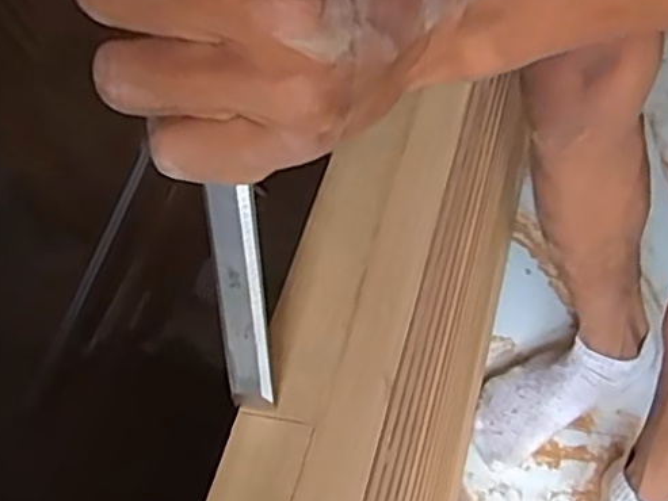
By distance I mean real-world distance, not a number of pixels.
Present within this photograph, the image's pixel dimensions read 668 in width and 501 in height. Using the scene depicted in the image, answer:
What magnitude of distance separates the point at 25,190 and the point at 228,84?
1.04 m

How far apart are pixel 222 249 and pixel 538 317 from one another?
863 mm

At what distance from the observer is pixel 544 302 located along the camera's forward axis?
107.4 centimetres

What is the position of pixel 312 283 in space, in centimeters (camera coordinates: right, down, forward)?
(-0.8, 1.6, 32.8)

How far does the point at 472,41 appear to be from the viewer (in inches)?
10.89

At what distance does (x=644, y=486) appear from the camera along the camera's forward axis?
2.422 ft

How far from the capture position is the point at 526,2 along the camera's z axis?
0.899 ft

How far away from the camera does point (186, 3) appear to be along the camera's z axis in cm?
22.3

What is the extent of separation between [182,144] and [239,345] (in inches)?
2.95

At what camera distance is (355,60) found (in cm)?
24.0

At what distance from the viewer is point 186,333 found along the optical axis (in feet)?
3.57

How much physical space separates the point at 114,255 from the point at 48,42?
30.3cm

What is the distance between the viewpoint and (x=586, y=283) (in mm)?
797

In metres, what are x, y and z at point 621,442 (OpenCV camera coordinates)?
(0.360, 0.239, 0.912)

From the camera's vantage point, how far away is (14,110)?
117.6 centimetres

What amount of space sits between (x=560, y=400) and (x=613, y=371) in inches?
2.81

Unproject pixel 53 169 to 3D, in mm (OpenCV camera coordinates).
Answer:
(-400, -104, 1231)
